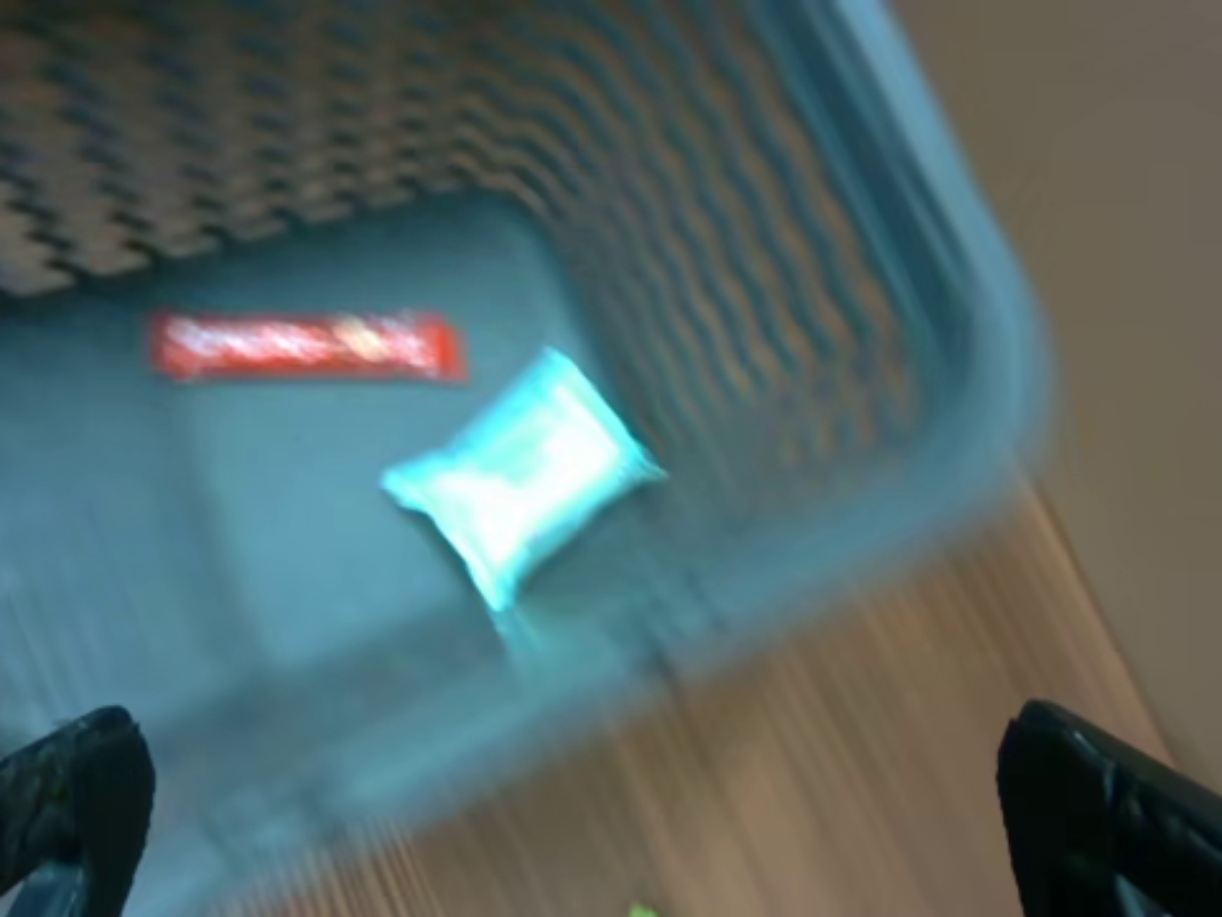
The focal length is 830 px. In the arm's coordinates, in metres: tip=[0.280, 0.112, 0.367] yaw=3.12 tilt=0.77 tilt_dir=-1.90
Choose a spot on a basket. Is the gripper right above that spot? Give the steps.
Basket: at (647, 182)
Spot straight below the gripper: (436, 718)
Gap right in the picture ≈ 0.106 m
Gap up in the picture ≈ 0.251 m
Picture right, in the arm's axes = (cos(yaw), sin(yaw)) = (cos(3.12), sin(3.12)) = (-1.000, 0.022)
Picture up, in the arm's axes = (-sin(yaw), cos(yaw)) = (-0.022, -1.000)
Move = gap right * picture right + gap up * picture up = 0.106 * (-1.000, 0.022) + 0.251 * (-0.022, -1.000) = (-0.112, -0.249) m
New position = tip + move = (0.280, 0.112) + (-0.112, -0.249) = (0.168, -0.137) m
Distance to move = sqrt((-0.112)^2 + (-0.249)^2) = 0.273 m
Lined up (within 0.02 m)? 0.273 >= 0.02, so no
